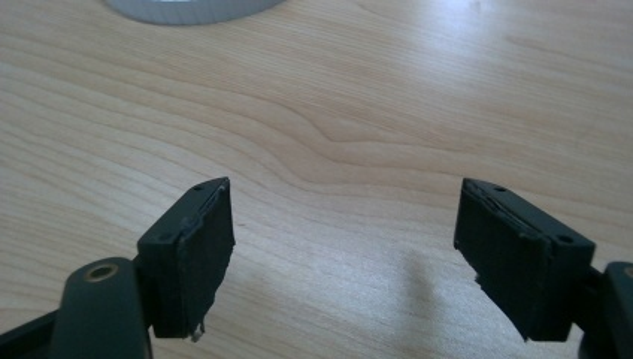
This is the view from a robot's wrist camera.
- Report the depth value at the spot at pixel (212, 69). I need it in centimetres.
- Depth: 18.0 centimetres.
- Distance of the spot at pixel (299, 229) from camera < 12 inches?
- yes
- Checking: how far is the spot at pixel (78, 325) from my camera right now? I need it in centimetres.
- About 5.1 centimetres.
